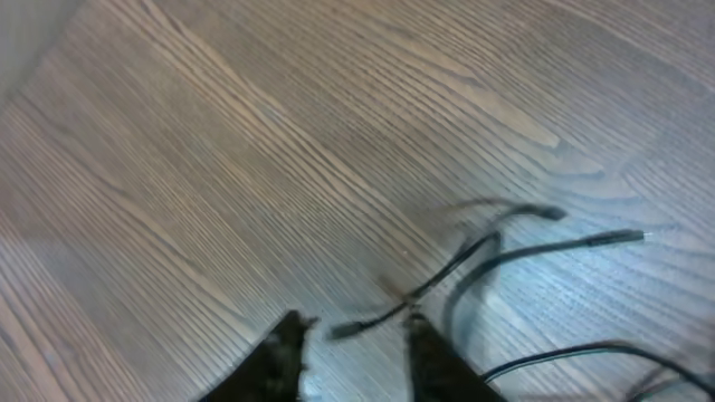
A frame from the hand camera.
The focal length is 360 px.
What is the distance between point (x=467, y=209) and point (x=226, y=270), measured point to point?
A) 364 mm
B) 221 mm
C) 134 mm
B)
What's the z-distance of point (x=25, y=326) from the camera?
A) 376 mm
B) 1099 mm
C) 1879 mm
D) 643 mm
A)
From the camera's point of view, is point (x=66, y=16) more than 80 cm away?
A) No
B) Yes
A)
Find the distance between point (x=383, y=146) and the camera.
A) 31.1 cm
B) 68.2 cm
A)
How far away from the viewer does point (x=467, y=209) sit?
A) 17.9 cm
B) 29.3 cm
B)
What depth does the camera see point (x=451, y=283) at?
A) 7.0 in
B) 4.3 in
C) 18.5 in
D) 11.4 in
D)
